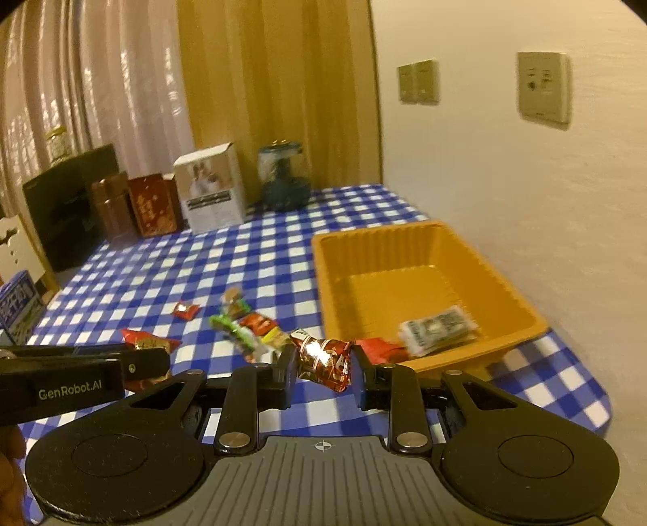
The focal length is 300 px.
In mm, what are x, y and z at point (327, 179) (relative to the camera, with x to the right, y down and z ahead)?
(14, -284, 832)

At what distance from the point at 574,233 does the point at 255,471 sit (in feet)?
1.241

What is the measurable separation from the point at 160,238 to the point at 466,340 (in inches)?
28.45

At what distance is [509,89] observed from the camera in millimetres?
288

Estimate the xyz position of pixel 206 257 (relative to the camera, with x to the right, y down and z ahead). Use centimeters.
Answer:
(-23.6, -4.6, 58.7)

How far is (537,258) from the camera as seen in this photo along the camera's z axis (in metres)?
0.328

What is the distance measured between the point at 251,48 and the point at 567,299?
0.840 m

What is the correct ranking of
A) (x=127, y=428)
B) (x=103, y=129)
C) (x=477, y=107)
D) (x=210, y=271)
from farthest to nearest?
1. (x=103, y=129)
2. (x=210, y=271)
3. (x=477, y=107)
4. (x=127, y=428)

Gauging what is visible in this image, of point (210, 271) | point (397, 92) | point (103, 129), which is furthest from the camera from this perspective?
point (103, 129)

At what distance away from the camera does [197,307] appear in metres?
0.435

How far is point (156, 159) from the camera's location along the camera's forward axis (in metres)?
1.433

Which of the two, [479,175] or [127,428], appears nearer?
[127,428]

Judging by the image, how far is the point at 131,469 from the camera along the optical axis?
41 mm

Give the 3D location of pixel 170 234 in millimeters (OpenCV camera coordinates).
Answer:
(-397, -117, 715)

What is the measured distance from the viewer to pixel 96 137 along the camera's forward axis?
1.227m

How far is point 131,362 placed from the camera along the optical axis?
0.125 metres

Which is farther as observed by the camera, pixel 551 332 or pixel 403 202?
pixel 403 202

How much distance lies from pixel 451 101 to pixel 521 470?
0.554 metres

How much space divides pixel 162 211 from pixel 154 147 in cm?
105.7

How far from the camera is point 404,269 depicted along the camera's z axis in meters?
0.469

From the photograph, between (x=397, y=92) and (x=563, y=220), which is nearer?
(x=563, y=220)

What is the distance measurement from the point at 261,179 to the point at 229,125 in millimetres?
191

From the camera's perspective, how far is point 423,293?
0.412m
